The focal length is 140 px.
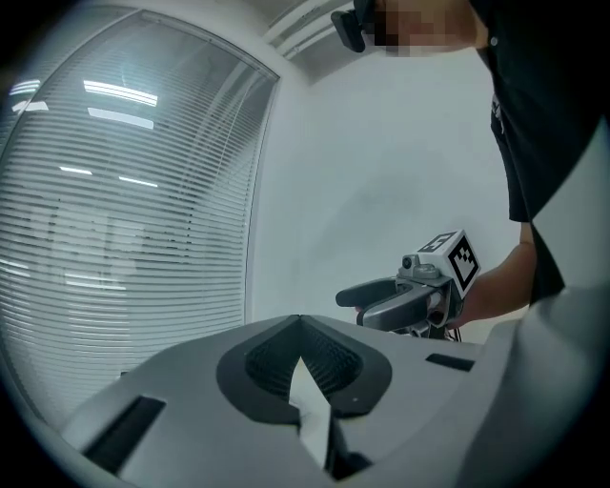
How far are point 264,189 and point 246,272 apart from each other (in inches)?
14.95

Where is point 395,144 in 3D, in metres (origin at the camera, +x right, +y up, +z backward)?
(0.328, 0.363, -0.408)

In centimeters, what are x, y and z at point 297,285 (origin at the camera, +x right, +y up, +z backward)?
(-2.4, -14.7, -50.2)

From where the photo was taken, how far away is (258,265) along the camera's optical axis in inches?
23.42

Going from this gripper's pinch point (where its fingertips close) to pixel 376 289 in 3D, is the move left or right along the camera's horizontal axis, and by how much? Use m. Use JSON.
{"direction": "right", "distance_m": 0.108}

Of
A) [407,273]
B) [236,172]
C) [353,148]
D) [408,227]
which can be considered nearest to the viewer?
[407,273]

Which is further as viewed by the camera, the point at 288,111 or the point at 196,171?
the point at 288,111

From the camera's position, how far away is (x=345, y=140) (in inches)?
19.36

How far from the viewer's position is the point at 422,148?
1.185ft

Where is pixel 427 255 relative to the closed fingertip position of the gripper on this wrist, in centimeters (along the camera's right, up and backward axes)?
(16.4, 3.7, -5.5)

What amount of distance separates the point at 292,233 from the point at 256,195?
0.255 metres

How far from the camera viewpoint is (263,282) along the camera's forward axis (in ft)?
1.891

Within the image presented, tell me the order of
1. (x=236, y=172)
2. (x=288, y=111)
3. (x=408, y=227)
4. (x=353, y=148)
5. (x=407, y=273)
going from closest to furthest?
(x=407, y=273) < (x=408, y=227) < (x=353, y=148) < (x=236, y=172) < (x=288, y=111)

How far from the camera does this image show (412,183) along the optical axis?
376 millimetres

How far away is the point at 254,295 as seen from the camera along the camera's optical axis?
58.4 cm

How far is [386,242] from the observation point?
15.57 inches

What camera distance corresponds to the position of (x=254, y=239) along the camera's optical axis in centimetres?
60.3

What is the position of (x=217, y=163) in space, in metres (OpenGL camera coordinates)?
(-0.351, 0.328, -0.486)

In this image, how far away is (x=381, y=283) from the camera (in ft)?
0.689

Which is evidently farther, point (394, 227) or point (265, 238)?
point (265, 238)

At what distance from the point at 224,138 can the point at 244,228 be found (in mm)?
412

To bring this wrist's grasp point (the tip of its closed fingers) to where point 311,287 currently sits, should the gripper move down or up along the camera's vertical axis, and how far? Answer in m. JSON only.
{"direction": "down", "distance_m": 0.094}

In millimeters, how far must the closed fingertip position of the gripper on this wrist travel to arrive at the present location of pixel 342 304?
121

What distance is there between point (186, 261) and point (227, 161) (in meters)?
0.430

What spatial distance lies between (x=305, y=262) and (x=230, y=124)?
0.708m

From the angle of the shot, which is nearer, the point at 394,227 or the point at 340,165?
the point at 394,227

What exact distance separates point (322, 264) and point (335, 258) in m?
0.046
